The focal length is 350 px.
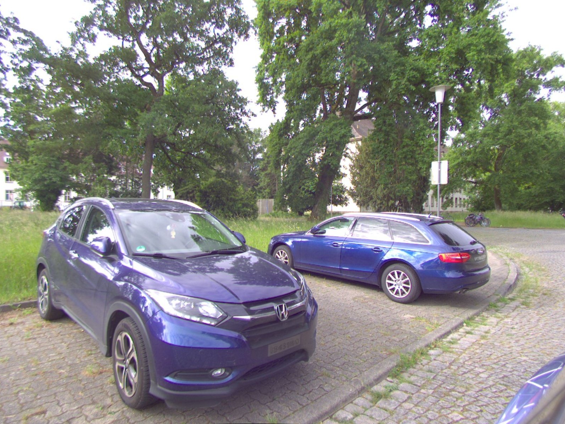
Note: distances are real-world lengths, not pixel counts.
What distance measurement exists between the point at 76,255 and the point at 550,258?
1321 centimetres

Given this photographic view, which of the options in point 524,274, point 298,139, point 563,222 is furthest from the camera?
point 563,222

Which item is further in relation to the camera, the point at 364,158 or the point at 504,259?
the point at 364,158

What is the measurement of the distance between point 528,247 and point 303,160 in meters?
12.4

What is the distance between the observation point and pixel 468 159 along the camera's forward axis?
5092cm

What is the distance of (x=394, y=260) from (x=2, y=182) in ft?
303

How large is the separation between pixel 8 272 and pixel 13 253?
0.36 meters

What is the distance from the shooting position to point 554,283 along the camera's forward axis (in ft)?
25.6

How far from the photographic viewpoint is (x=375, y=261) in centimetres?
639

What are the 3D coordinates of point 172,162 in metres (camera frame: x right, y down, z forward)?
(-8.13, -3.55, 25.30)

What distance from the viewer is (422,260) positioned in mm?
5829

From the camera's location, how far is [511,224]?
31083mm

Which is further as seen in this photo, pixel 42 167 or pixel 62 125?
pixel 42 167

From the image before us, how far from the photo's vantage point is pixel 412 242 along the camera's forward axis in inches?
238

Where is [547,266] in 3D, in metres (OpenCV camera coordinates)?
(7.11, 1.40, 10.05)

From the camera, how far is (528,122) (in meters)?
46.7

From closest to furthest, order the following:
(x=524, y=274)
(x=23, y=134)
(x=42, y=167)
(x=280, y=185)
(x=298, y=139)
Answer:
(x=524, y=274)
(x=298, y=139)
(x=280, y=185)
(x=42, y=167)
(x=23, y=134)

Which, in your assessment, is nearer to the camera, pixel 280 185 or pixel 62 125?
pixel 62 125

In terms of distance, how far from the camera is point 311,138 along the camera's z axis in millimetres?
23932

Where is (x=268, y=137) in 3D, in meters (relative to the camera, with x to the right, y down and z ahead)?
(-1.34, -6.52, 32.01)

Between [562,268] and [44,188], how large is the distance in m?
47.0

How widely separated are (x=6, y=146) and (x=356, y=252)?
47.9 meters

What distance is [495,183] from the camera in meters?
48.4
